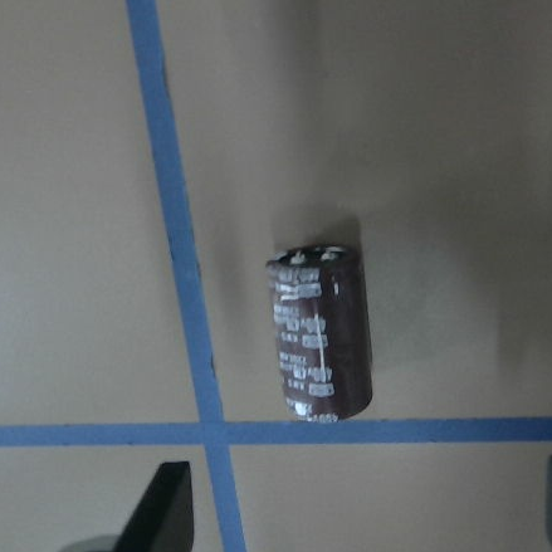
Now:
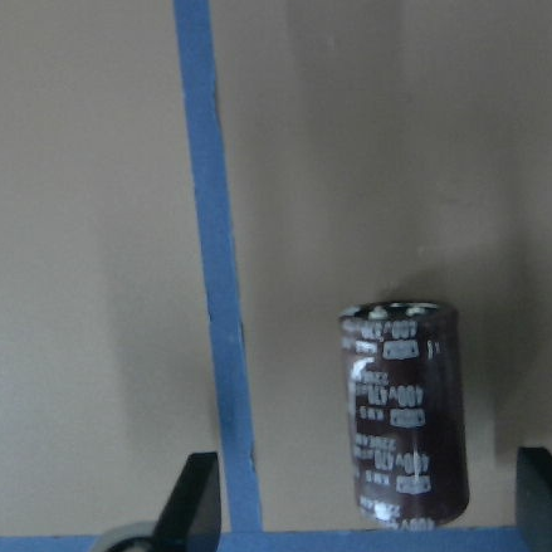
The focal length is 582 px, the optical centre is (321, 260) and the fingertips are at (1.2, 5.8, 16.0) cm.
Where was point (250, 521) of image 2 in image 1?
[214, 414]
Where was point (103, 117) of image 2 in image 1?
[73, 91]
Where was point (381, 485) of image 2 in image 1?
[298, 390]
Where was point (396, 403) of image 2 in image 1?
[305, 330]
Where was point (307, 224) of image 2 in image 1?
[246, 182]
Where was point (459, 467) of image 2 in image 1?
[357, 376]
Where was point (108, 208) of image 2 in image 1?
[84, 167]
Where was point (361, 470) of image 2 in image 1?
[285, 379]
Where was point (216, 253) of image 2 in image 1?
[174, 206]
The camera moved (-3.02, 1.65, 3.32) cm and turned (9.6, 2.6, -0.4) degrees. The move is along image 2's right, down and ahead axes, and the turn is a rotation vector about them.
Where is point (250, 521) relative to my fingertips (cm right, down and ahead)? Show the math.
Same point in image 1: (214, 414)
Lens distortion: small
Corrected for the turn = (214, 414) rotated by (-9.6, -2.6, 0.4) degrees = (177, 526)
Parallax in x = 177 - 250 = -73 px
Pixels from centre = 177 - 321 = -144 px
Depth = (focal length × move right - pixels from centre × move ahead) / parallax = (582 × (-3.02) - (-144) × 3.32) / (-73) = (-1757.64 - (-478.08)) / (-73) = -1279.56 / (-73) = 17.5 cm
Right of the camera = (x - centre x) × depth / focal length = (250 - 321) × 17.5 / 582 = -2.1 cm
Down from the camera = (y - centre y) × depth / focal length = (521 - 260) × 17.5 / 582 = 7.8 cm
Offset = (right, down, depth) - fingertips = (-2.1, 7.8, 17.5) - (1.2, 5.8, 16.0) = (-3.3, 2.0, 1.5) cm
Would closing now pinch that exact spot? no
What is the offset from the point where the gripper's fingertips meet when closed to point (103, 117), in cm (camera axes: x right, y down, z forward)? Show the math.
Same point in image 1: (73, 91)
Lens distortion: small
Corrected for the turn = (73, 91) rotated by (-9.6, -2.6, 0.4) degrees = (51, 189)
Parallax in y = 189 - 117 = 72 px
Pixels from centre = 189 - 260 = -71 px
Depth = (focal length × move down - pixels from centre × move ahead) / parallax = (582 × 1.65 - (-71) × 3.32) / 72 = (960.3 - (-235.72)) / 72 = 1196.02 / 72 = 16.6 cm
Right of the camera = (x - centre x) × depth / focal length = (103 - 321) × 16.6 / 582 = -6.2 cm
Down from the camera = (y - centre y) × depth / focal length = (117 - 260) × 16.6 / 582 = -4.1 cm
Offset = (right, down, depth) - fingertips = (-6.2, -4.1, 16.6) - (1.2, 5.8, 16.0) = (-7.4, -9.9, 0.6) cm
Would closing now pinch that exact spot? no
